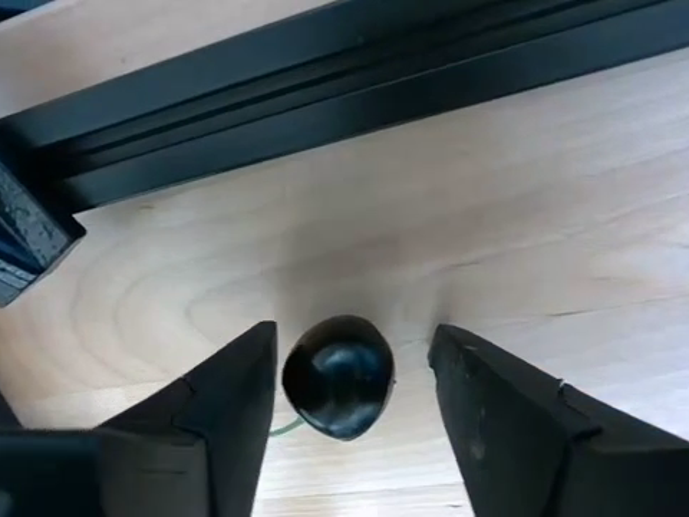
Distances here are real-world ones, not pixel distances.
**Quick check: how far is the point at [309, 138] from the point at [263, 332]?**
4.1 centimetres.

**Let me know whether the point at [263, 332] is farther from the camera than 5.1 centimetres.**
Yes.

**closer to camera: the point at [467, 102] or the point at [472, 338]?**
The point at [467, 102].

**Tell me the distance from the camera to the point at [416, 457].**
11.8 centimetres.

**How far off is the point at [394, 341] from whoever took this picture?**
10.5 centimetres.

